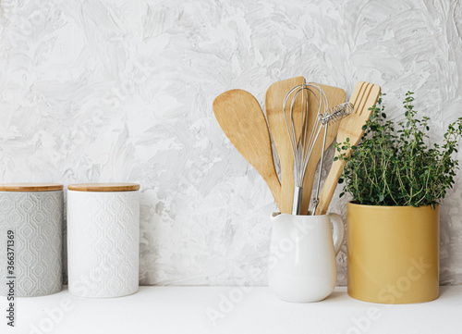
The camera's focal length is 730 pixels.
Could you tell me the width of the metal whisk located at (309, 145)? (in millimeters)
55 mm.
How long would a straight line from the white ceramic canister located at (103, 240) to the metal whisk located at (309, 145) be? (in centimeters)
31.8 cm.
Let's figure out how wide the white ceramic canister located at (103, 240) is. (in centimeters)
9.8 cm.
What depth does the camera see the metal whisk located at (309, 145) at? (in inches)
40.9 in.
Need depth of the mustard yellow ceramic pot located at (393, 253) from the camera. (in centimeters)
96.6 cm.
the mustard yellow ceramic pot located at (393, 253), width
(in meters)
0.129 m.
